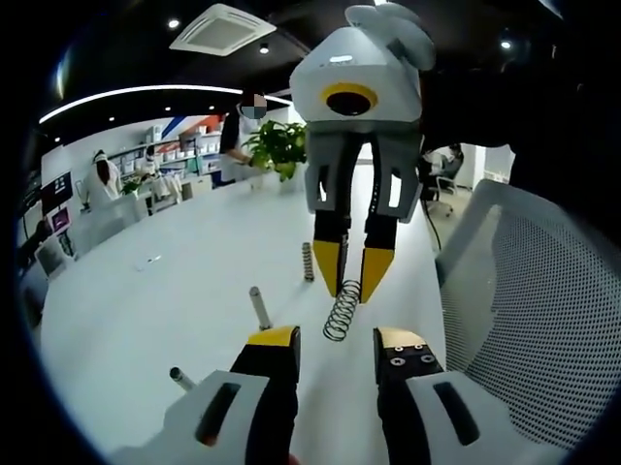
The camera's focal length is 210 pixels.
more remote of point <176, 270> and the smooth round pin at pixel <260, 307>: Point <176, 270>.
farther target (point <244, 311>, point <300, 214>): Point <300, 214>.
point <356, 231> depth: 46.2 centimeters.
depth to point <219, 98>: 336.6 centimeters.
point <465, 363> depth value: 14.3 centimeters.
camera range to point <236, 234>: 46.5 centimeters.
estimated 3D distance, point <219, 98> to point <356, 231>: 496.6 centimeters.
